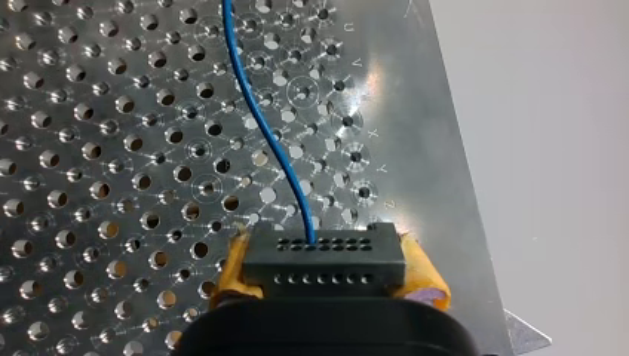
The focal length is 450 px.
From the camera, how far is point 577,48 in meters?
0.271

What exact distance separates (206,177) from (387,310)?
6.56 inches

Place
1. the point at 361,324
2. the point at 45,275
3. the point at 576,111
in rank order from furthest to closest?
the point at 576,111
the point at 45,275
the point at 361,324

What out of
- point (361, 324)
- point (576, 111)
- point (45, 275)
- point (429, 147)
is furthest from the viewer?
point (576, 111)

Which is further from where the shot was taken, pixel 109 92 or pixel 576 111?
pixel 576 111

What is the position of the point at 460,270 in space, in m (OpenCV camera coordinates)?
(0.079, 0.044, 0.245)

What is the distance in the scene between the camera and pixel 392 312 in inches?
3.15

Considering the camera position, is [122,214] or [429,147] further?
[429,147]

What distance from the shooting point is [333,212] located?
0.778 ft

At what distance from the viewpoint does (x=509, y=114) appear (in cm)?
26.2

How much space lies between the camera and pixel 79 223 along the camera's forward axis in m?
0.219

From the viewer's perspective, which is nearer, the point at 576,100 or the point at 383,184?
the point at 383,184

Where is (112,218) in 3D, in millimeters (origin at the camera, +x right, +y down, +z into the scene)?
(-101, 14, 222)

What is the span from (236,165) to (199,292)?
67mm

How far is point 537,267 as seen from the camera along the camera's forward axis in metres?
0.263

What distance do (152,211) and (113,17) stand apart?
10.1cm

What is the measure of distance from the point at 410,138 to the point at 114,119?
155 mm

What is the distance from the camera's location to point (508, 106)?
0.262 metres

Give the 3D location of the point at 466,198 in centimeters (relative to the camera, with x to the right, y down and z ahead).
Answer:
(8.3, 0.4, 24.8)

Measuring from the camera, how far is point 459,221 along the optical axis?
247 millimetres

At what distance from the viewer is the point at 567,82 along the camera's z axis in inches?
10.57

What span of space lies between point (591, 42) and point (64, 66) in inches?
11.74

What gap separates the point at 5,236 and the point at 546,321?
294 millimetres
